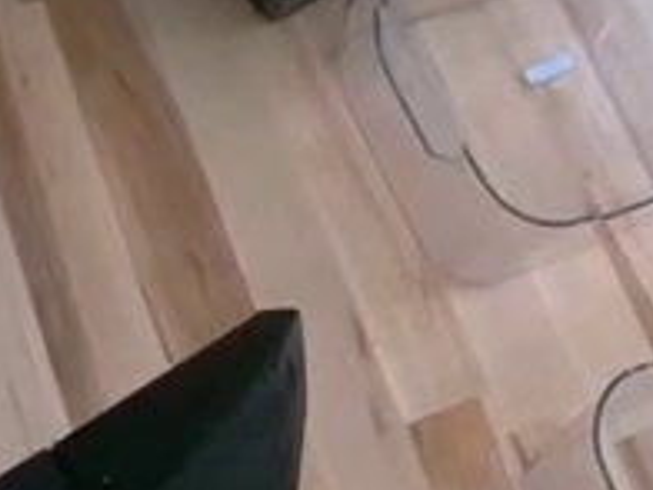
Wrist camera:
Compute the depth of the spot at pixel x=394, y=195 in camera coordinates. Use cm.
53.9
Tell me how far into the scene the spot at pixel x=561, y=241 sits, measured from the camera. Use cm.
54.8
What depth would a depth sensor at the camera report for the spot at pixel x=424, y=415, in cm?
50.0
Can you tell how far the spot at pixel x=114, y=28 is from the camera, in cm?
54.2
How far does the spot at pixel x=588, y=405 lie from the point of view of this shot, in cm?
51.9
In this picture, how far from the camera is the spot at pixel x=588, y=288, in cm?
54.1
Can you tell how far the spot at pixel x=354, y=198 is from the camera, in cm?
53.3
